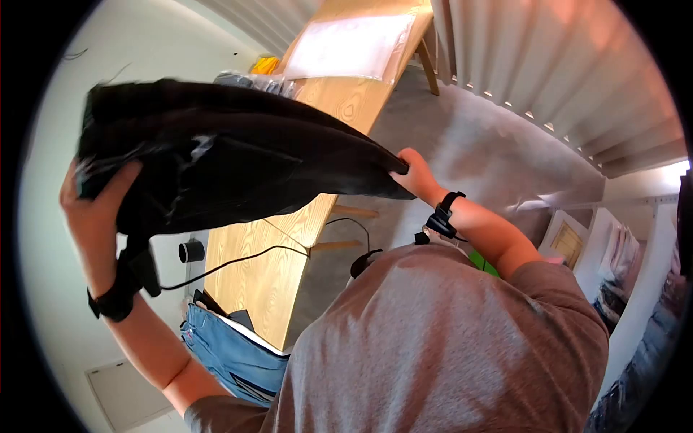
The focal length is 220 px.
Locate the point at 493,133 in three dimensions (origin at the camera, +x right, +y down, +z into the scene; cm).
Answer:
(86.2, -58.4, 114.2)

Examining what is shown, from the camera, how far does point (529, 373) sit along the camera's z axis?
0.095 meters

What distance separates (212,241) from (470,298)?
1115 millimetres

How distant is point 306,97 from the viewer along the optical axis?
0.700 meters

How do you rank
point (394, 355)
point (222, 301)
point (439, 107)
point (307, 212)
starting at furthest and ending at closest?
point (439, 107), point (222, 301), point (307, 212), point (394, 355)

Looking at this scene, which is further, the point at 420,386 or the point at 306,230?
the point at 306,230

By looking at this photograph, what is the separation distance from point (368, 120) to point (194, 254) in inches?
93.24

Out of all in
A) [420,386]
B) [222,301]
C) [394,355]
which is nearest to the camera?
[420,386]

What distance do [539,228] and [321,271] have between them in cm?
142.6

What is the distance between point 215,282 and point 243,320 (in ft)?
0.862

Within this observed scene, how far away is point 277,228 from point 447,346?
731 mm

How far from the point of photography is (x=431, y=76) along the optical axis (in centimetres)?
104.9

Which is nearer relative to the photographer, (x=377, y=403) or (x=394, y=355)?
(x=377, y=403)

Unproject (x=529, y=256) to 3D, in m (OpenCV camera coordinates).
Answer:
(0.276, 0.051, 0.278)

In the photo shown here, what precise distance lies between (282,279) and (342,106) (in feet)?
2.134

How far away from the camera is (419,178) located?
43.6 cm

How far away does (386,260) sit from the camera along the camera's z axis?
363mm

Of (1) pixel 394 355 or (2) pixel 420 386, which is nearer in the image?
(2) pixel 420 386

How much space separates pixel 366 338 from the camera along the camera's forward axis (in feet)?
0.643

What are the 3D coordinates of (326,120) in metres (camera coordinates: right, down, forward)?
(-0.032, -0.104, 0.204)

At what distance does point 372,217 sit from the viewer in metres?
1.424

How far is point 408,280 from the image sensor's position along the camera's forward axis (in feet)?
0.764

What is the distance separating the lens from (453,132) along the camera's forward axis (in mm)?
1210
